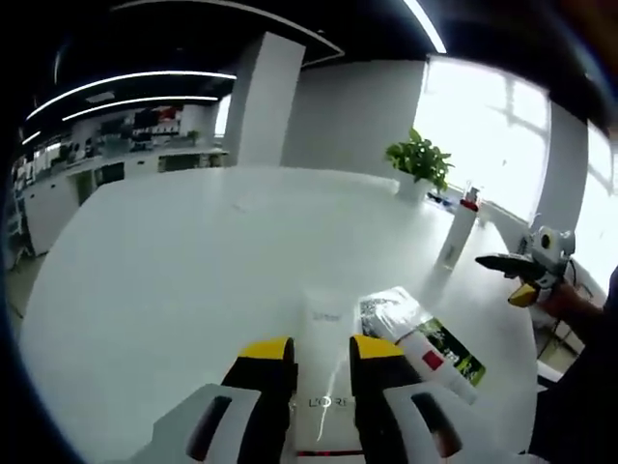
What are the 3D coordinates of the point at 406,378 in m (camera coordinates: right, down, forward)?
(0.034, 0.053, 0.062)

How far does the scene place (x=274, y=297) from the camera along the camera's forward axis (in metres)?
0.199

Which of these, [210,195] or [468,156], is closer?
[210,195]

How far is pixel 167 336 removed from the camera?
0.396 ft

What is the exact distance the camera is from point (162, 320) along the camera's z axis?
132mm

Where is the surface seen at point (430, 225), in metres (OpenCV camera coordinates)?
(0.364, -0.055, 0.591)

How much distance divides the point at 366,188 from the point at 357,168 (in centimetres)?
191.6

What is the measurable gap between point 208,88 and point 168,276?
5259 millimetres

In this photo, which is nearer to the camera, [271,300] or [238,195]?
[271,300]

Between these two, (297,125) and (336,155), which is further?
(297,125)

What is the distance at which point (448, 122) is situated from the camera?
1723 millimetres

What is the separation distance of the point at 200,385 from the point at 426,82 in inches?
119.21

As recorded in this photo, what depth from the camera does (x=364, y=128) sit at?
2.400 meters

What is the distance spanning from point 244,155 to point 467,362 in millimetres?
2930

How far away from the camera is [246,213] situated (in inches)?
14.88

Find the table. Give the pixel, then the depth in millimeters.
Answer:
[164,251], 216 millimeters

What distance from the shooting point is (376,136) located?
2.337 metres

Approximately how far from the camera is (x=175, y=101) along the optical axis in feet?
9.449
